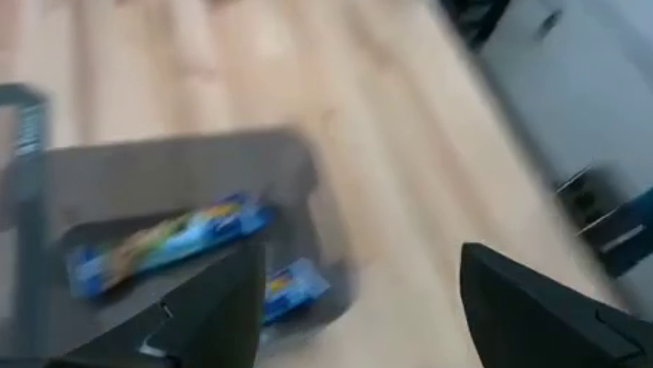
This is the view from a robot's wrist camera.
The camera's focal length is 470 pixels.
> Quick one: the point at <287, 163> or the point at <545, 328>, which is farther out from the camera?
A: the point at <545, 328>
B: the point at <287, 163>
B
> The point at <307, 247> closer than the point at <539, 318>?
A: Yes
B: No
B
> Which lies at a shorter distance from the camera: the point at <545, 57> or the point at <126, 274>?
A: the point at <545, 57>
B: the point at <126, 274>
B
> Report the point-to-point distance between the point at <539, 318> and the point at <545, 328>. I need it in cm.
0.2 cm
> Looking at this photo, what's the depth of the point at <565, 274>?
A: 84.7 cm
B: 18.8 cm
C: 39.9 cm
C
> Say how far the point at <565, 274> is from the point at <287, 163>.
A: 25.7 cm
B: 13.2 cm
A
